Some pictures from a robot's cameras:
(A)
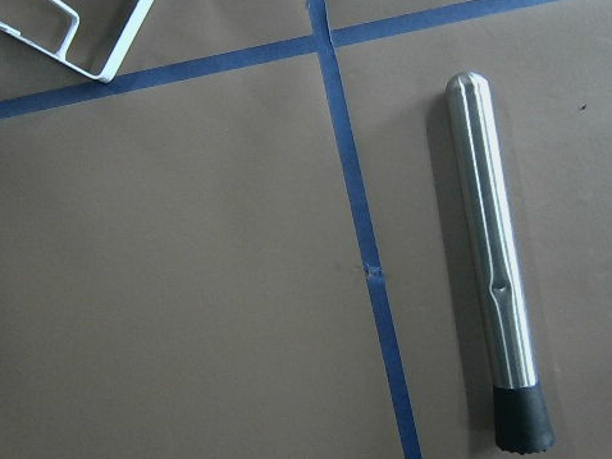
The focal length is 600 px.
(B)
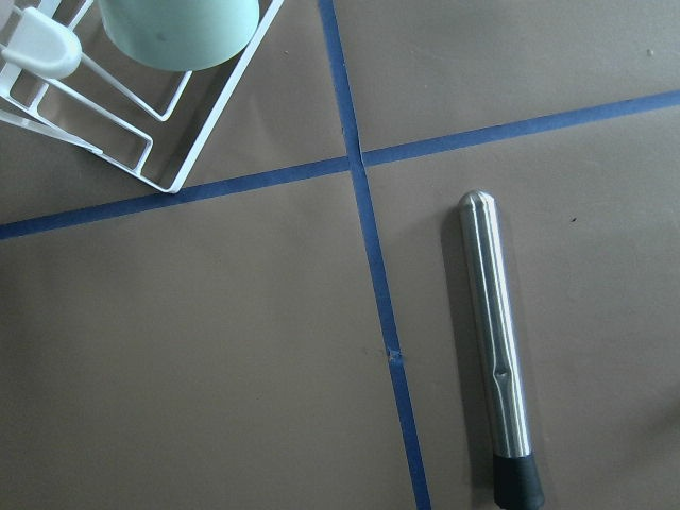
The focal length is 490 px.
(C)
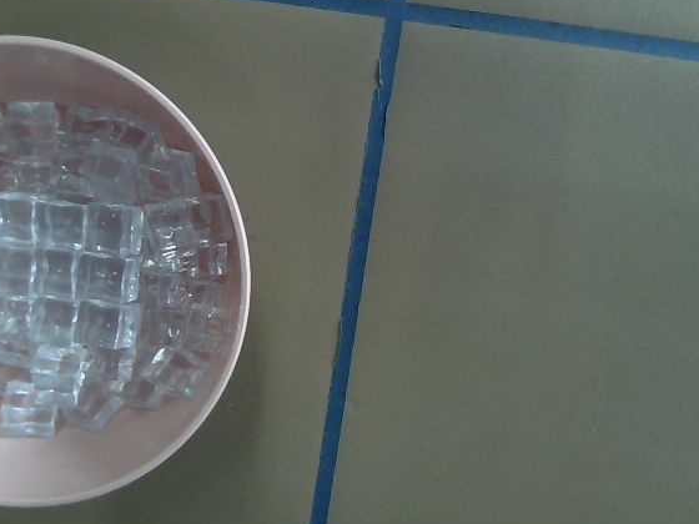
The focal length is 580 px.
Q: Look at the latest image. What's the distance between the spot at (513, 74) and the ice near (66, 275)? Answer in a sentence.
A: The estimated distance from the ice near (66, 275) to the spot at (513, 74) is 262 millimetres.
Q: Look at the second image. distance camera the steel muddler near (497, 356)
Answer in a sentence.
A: By my estimate, the steel muddler near (497, 356) is 319 millimetres from the camera.
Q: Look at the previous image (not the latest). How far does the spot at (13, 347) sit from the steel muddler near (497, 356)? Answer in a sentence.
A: The Euclidean distance from the steel muddler near (497, 356) to the spot at (13, 347) measures 325 millimetres.
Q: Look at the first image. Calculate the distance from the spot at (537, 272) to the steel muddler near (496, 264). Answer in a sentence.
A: The Euclidean distance from the spot at (537, 272) to the steel muddler near (496, 264) measures 35 millimetres.
